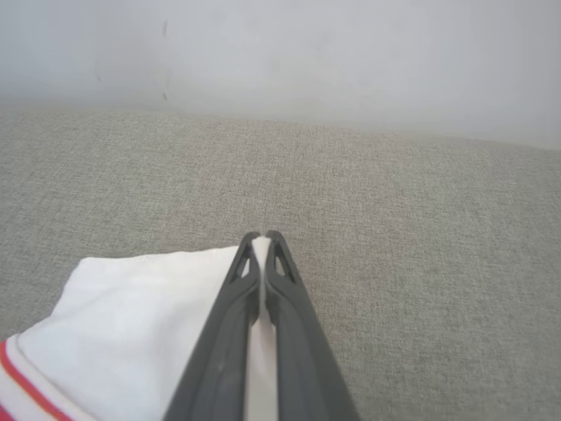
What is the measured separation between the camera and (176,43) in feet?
1.116

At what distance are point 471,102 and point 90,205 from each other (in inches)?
16.18

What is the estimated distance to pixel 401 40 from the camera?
31.0 centimetres

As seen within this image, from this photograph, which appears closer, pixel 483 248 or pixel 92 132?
pixel 483 248

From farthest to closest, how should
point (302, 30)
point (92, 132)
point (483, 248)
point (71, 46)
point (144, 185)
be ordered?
point (71, 46), point (302, 30), point (92, 132), point (144, 185), point (483, 248)

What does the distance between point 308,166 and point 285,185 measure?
0.084 ft

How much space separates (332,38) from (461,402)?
335 mm

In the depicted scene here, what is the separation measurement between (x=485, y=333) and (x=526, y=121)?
349 millimetres

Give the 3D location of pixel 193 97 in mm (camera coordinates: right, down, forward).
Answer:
(-117, -152, 393)

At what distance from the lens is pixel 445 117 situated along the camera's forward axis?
0.372 m

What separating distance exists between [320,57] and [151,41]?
0.197 metres

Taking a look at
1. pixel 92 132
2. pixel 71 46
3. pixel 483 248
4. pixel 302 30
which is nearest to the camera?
pixel 483 248

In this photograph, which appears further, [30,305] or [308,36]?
[308,36]

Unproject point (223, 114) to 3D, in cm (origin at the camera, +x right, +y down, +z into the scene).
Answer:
(-8.0, -13.4, 40.9)

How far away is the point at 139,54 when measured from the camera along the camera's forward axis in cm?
35.5

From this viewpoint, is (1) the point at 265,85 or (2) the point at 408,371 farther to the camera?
(1) the point at 265,85

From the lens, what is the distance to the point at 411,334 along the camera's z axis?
135 millimetres

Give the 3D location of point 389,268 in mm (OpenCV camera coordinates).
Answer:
(60, 32, 157)

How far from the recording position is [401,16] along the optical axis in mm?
293

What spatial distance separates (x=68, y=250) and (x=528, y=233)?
278 millimetres

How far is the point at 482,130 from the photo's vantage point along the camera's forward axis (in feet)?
1.240

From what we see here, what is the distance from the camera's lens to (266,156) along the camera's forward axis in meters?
0.211

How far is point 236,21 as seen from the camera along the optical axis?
1.035 feet
